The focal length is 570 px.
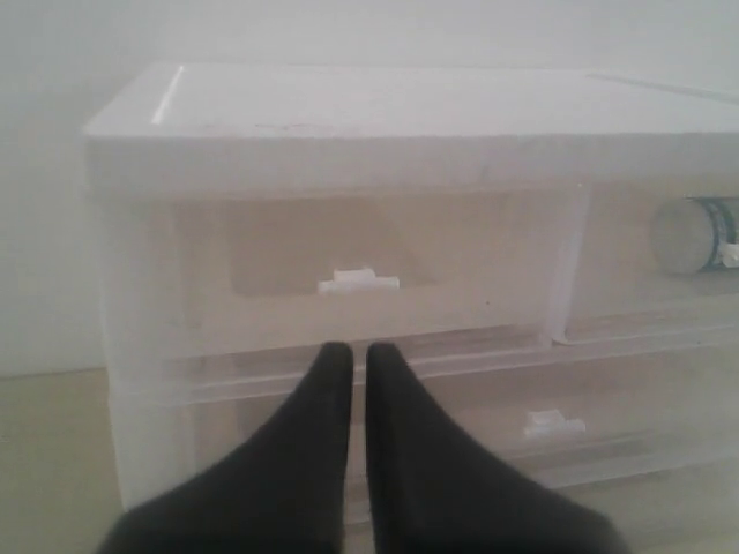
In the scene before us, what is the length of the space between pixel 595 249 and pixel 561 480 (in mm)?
119

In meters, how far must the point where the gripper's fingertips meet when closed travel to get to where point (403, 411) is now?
0.036

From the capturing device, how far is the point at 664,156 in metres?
0.224

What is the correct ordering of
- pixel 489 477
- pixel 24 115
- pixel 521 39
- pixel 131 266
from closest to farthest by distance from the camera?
pixel 489 477
pixel 131 266
pixel 24 115
pixel 521 39

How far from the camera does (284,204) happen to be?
0.202m

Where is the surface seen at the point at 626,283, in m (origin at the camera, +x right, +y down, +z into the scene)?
(0.115, 0.014, 0.255)

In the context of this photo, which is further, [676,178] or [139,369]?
[676,178]

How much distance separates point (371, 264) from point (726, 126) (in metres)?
0.159

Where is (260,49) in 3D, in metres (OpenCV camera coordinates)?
(-0.075, -0.143, 0.403)

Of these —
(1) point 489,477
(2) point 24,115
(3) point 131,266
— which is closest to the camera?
(1) point 489,477

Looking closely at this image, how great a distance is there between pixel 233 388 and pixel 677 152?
19.6 centimetres

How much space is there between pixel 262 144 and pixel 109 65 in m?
0.262

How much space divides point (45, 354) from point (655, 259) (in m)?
0.432

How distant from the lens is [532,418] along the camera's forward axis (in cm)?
25.8

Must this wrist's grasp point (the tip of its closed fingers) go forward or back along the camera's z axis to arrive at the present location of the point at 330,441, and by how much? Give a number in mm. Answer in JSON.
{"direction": "back", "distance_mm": 42}

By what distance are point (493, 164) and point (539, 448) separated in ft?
0.468

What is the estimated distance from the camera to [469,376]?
24.6cm

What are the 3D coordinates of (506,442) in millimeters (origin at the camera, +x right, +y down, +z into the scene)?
(64, 88, 263)

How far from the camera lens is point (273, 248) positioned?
20.8 centimetres

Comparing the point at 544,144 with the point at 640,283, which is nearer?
the point at 544,144

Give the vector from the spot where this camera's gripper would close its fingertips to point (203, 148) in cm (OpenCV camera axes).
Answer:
(-5.2, -6.3, 5.5)

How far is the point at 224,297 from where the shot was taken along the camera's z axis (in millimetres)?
212

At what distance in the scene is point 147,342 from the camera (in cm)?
21.1

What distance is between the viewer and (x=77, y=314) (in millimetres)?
441

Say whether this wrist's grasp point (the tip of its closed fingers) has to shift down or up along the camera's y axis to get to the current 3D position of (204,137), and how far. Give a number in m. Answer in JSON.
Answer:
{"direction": "up", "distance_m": 0.067}

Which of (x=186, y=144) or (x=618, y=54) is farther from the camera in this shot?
(x=618, y=54)

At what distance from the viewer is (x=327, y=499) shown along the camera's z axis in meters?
0.060
